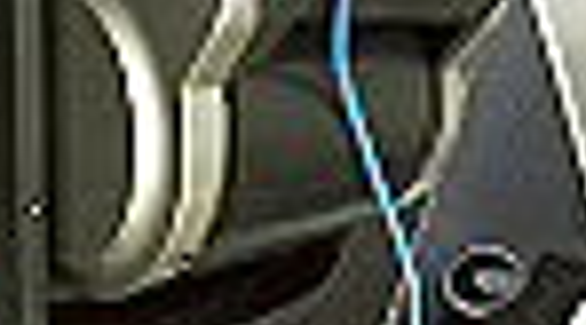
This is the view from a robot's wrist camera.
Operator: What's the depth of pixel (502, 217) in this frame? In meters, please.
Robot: 1.508
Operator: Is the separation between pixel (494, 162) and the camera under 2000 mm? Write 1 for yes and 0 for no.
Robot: 1
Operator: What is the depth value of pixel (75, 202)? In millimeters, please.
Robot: 235
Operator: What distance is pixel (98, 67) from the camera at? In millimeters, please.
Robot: 219
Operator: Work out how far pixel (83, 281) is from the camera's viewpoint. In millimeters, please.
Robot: 244
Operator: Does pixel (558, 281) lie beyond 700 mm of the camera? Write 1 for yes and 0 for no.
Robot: 1
